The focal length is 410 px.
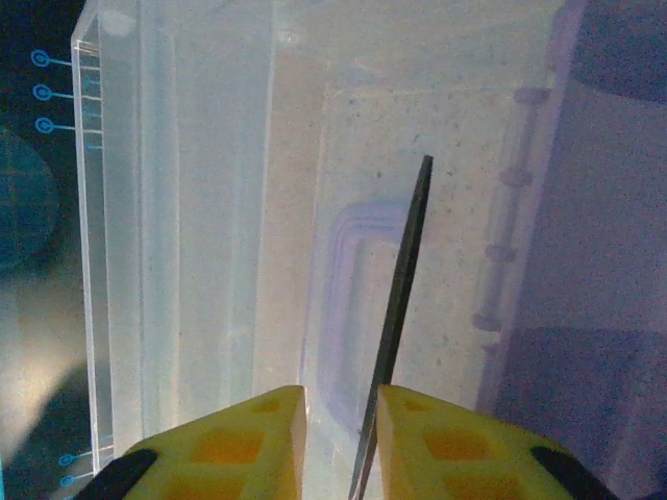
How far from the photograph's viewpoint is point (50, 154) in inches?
19.20

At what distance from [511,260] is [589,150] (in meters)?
0.046

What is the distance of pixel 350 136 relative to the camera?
22.6 cm

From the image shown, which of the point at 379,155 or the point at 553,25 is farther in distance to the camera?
the point at 379,155

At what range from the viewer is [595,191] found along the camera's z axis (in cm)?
12.9

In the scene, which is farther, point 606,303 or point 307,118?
point 307,118

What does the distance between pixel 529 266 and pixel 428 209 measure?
0.172ft

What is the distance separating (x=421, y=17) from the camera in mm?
181

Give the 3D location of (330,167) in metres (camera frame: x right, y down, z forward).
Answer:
(-0.002, -0.052, 0.242)

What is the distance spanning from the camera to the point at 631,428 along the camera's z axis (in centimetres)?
12.5

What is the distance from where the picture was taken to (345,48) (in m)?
0.224

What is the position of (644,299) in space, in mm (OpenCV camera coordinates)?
(92, 13, 120)

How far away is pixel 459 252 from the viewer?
17.2cm

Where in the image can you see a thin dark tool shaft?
[401,302]

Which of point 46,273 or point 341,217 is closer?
point 341,217

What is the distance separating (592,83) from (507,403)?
0.117 meters

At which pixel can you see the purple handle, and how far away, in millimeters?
(344,302), 239 millimeters

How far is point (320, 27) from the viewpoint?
0.241 meters

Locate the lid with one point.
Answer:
[188, 208]

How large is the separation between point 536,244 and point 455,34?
3.65 inches
